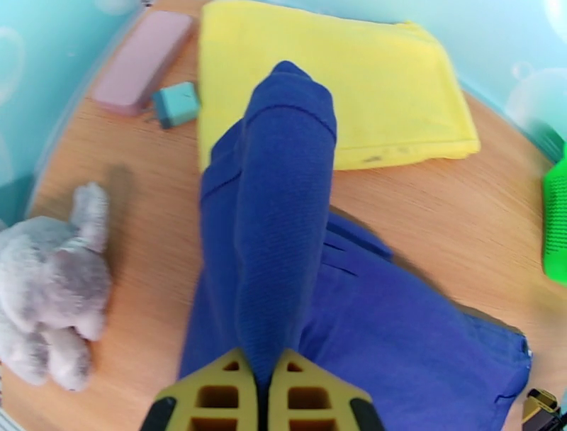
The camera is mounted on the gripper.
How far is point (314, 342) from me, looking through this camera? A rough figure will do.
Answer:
27 cm.
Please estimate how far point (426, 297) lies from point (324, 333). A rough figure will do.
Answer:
12 cm.
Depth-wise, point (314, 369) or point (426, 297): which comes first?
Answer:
Point (314, 369).
